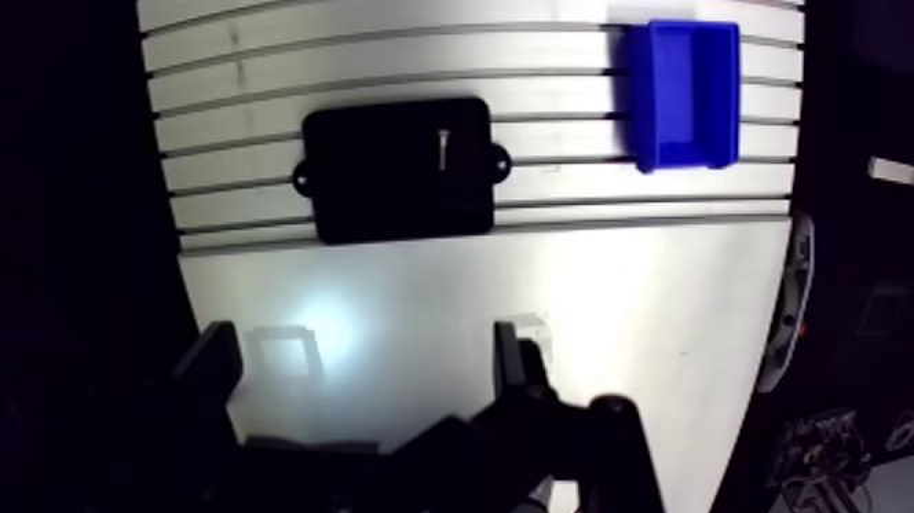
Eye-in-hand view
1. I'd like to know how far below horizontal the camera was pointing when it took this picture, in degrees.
68 degrees.
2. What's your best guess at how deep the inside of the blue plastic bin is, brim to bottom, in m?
0.07 m.
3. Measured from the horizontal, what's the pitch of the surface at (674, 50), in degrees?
1 degree.
